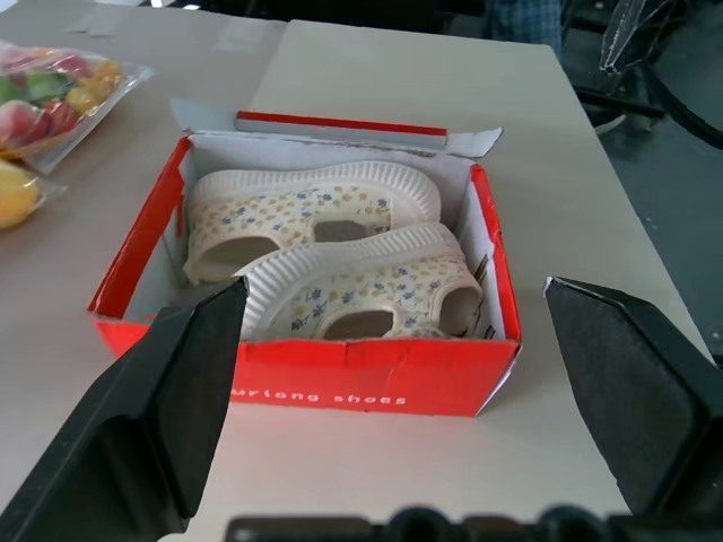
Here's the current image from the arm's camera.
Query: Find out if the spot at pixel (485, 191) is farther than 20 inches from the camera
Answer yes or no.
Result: no
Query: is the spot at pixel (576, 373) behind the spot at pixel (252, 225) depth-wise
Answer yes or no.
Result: no
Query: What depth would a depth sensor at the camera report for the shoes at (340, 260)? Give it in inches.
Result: 9.3
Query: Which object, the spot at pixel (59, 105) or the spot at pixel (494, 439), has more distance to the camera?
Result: spot at pixel (59, 105)
